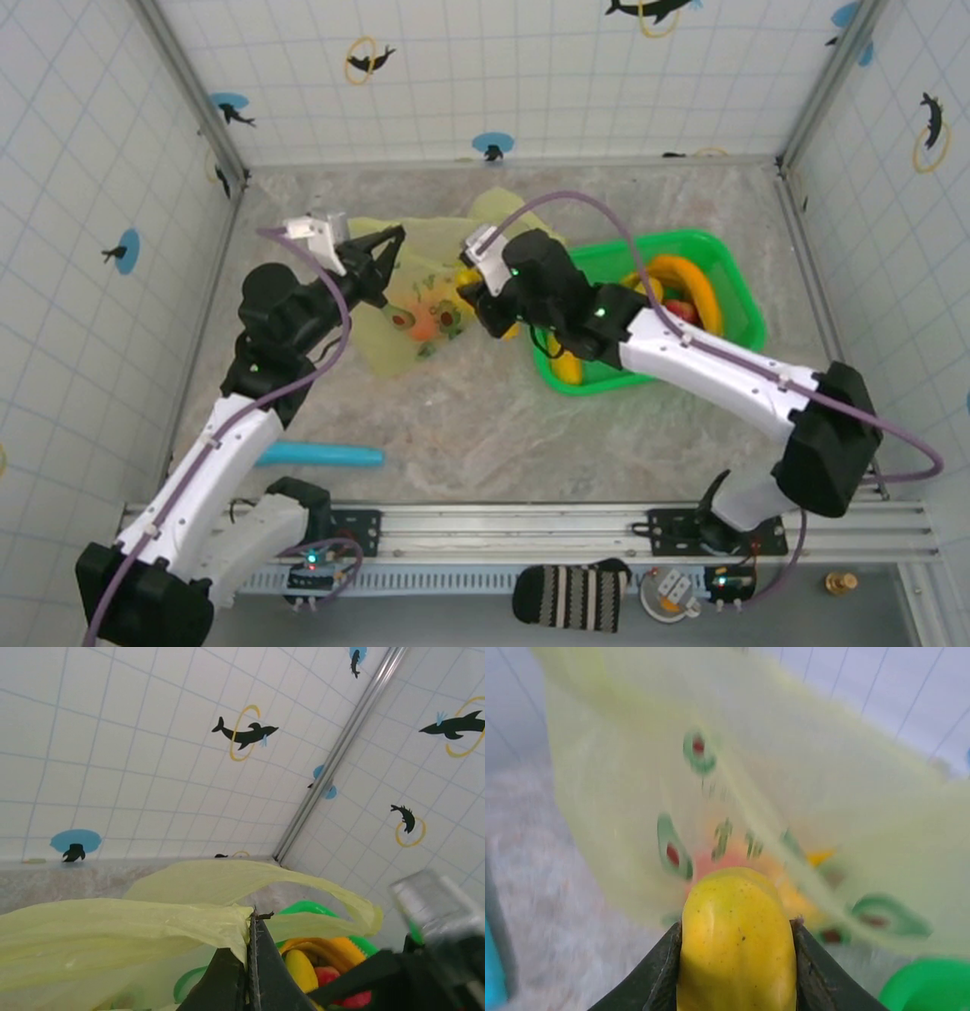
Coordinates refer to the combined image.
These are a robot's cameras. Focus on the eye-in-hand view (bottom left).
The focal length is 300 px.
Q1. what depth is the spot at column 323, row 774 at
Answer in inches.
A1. 35.5 inches

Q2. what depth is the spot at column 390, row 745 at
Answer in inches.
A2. 31.1 inches

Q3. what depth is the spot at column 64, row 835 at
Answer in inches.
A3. 22.1 inches

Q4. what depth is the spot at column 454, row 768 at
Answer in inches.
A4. 27.0 inches

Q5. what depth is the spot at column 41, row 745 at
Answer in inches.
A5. 17.9 inches

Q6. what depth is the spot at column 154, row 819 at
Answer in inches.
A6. 26.0 inches

